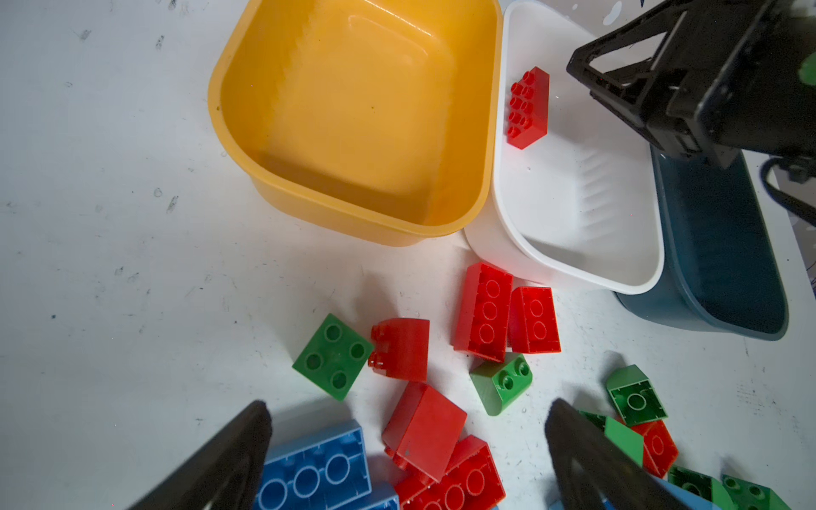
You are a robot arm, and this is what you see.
If the blue brick located at x=315, y=470 were knocked directly away from the green square brick located at x=636, y=400, would it slide toward the left or right edge of the picture?
Options: right | left
-> left
Which of the blue brick located at x=315, y=470 or the green square brick located at x=636, y=400 does not have the other one to its right, from the camera's view?
Options: the green square brick | the blue brick
-> the green square brick
If a hand at the photo's centre reaches for the white tub located at x=565, y=225, does it go right or left?
Options: right | left
-> right
